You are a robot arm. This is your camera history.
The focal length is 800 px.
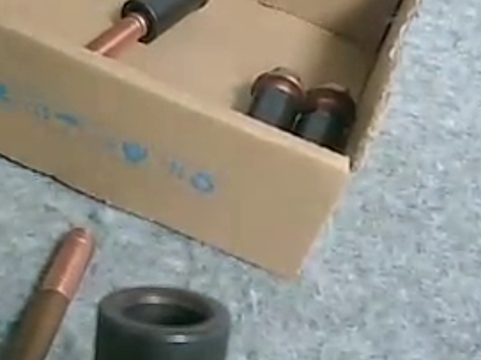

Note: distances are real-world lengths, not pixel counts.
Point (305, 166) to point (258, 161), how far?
13 millimetres
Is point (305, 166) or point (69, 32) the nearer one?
point (305, 166)
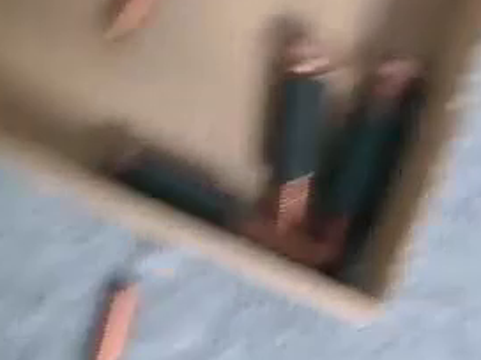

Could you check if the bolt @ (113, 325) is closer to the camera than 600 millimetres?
yes
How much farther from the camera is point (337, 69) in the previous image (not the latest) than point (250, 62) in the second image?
71 millimetres
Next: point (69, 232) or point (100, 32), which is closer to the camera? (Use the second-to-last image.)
point (69, 232)
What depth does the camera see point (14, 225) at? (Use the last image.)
259 millimetres
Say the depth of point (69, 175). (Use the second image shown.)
212 millimetres
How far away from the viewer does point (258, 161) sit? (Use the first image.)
226 millimetres
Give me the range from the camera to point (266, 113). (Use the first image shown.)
287 millimetres
